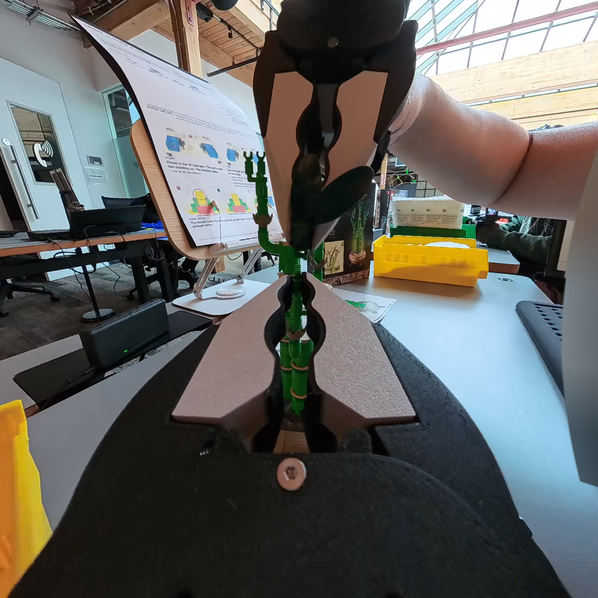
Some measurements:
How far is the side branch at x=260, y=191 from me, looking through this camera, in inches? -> 6.6 in.
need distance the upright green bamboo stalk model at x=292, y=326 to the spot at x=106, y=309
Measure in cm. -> 275.1 cm.
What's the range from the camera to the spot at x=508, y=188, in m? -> 0.296 m.
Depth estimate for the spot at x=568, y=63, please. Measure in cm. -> 418.6 cm.
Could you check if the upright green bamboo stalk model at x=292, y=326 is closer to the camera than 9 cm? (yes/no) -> No.
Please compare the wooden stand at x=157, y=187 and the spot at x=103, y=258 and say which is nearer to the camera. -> The wooden stand at x=157, y=187.
